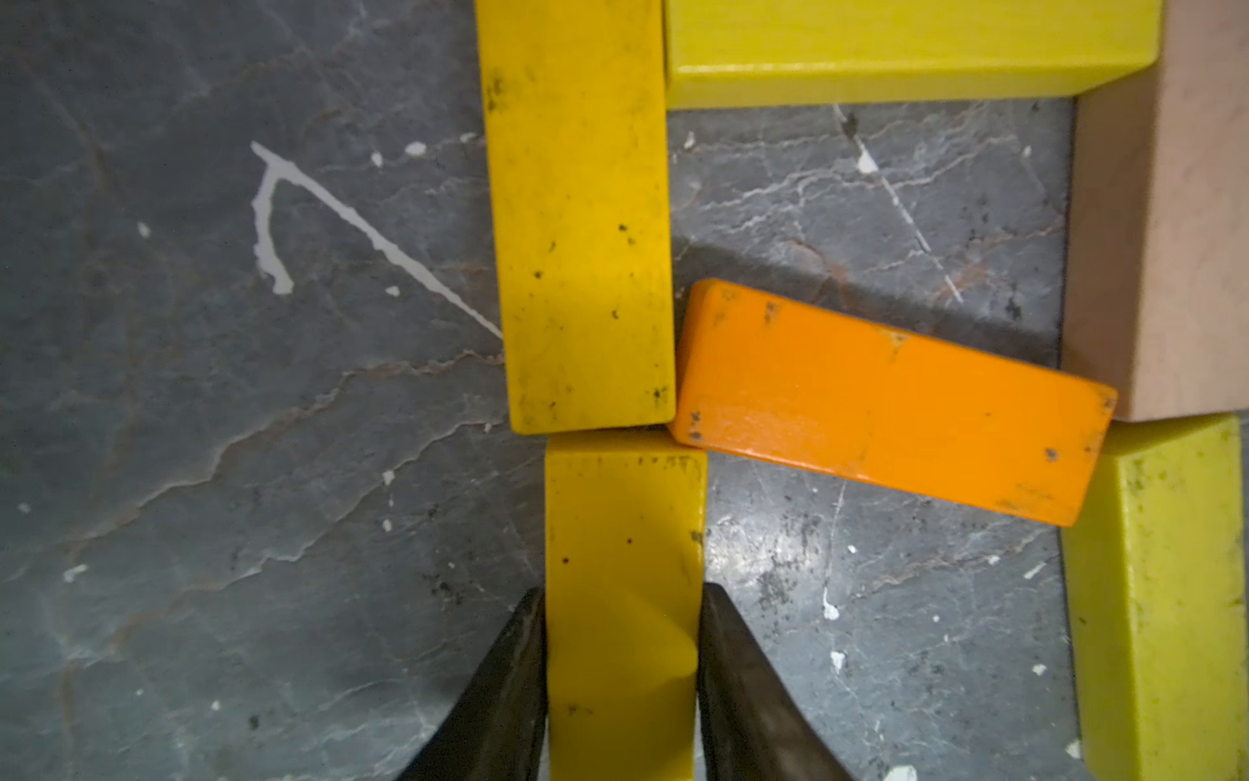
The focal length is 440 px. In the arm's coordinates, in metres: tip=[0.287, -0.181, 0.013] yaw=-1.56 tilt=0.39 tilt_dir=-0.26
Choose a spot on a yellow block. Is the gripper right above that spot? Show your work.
Yellow block: pixel (622, 541)
Spot straight below the gripper: (622, 620)
Gap right in the image ~ -0.001 m
Gap up in the image ~ 0.023 m
Image right, in the arm's axes = (cos(yaw), sin(yaw)) = (cos(-1.56), sin(-1.56)) = (0.011, -1.000)
Image up, in the arm's axes = (-sin(yaw), cos(yaw)) = (1.000, 0.011)
Move = gap right * image right + gap up * image up = -0.001 * (0.011, -1.000) + 0.023 * (1.000, 0.011) = (0.023, 0.001) m
New position = tip + move = (0.287, -0.181) + (0.023, 0.001) = (0.310, -0.180) m
Distance to move = sqrt(0.023**2 + 0.001**2) = 0.023 m
Lined up (within 0.02 m)? 0.023 >= 0.02, so no
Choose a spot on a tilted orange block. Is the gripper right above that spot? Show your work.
Tilted orange block: pixel (892, 405)
Spot straight below the gripper: (622, 620)
Gap right in the image ~ 0.049 m
Gap up in the image ~ 0.045 m
Image right, in the arm's axes = (cos(yaw), sin(yaw)) = (cos(-1.56), sin(-1.56)) = (0.011, -1.000)
Image up, in the arm's axes = (-sin(yaw), cos(yaw)) = (1.000, 0.011)
Move = gap right * image right + gap up * image up = 0.049 * (0.011, -1.000) + 0.045 * (1.000, 0.011) = (0.046, -0.049) m
New position = tip + move = (0.287, -0.181) + (0.046, -0.049) = (0.333, -0.230) m
Distance to move = sqrt(0.046**2 + (-0.049)**2) = 0.067 m
Lined up (within 0.02 m)? 0.067 >= 0.02, so no
